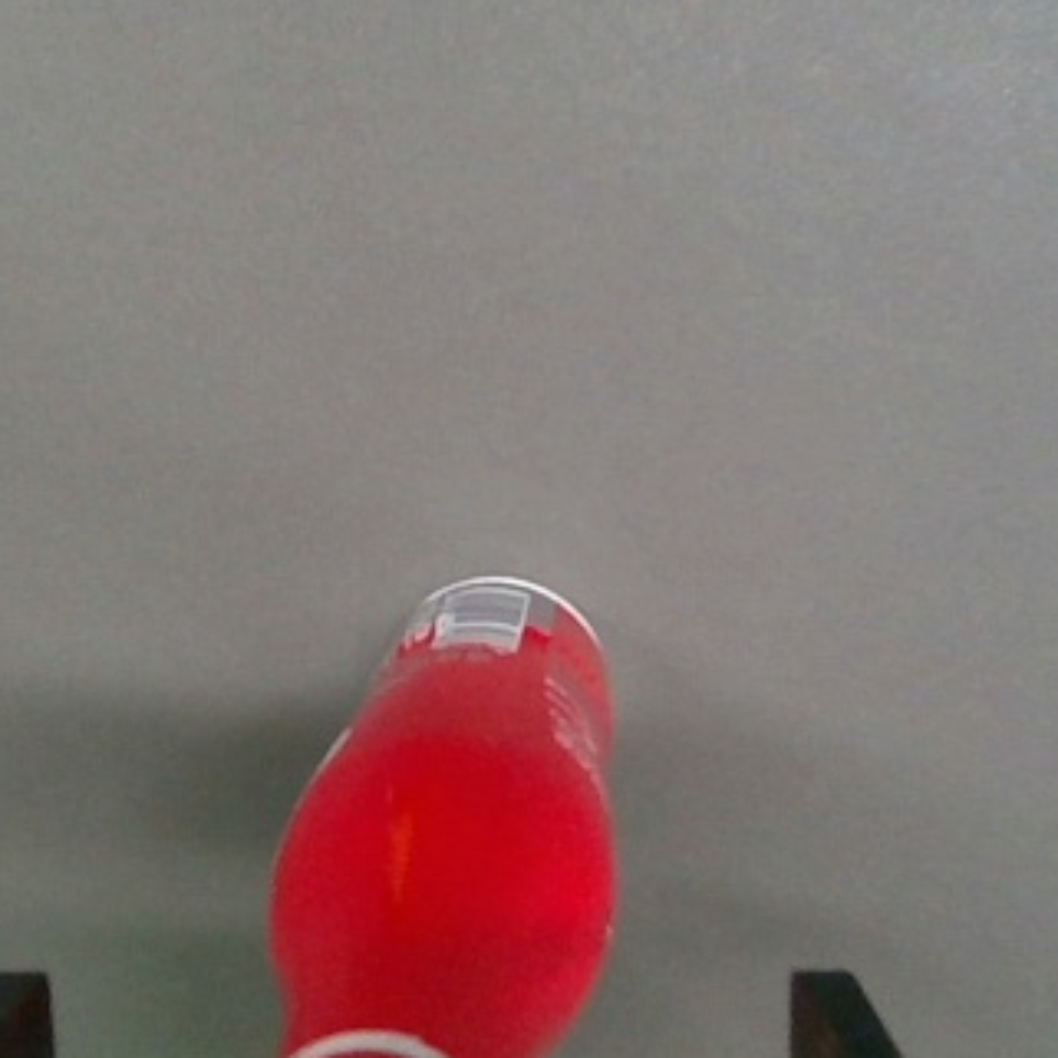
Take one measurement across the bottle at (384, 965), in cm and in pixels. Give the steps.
Actual span ≈ 4.3 cm
Endpoints: (273, 946), (584, 1001)
Span in the image = √((584 − 273)² + (1001 − 946)²) = 316 px
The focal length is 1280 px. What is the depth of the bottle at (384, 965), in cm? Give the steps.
Distance from the camera = focal length × actual span / span in the image = 1280 × 4.3 / 316 = 17.4 cm
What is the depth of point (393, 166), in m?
0.276
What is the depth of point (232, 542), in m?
0.295
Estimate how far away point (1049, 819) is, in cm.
30.1
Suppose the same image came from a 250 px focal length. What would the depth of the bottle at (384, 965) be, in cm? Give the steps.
Distance from the camera = focal length × actual span / span in the image = 250 × 4.3 / 316 = 3.4 cm
